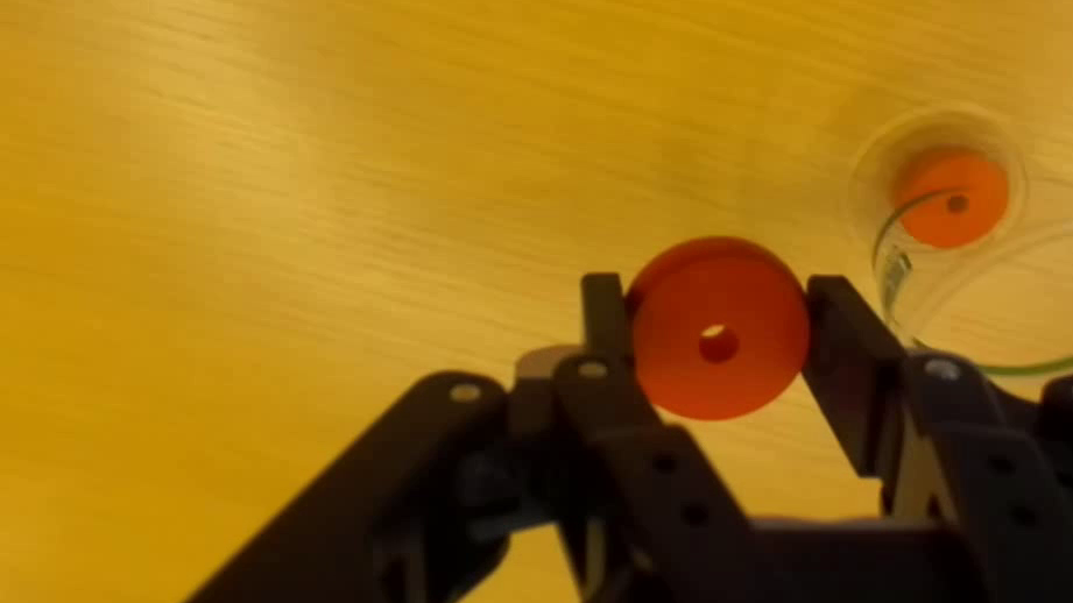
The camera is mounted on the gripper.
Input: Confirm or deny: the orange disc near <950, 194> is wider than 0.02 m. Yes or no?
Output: yes
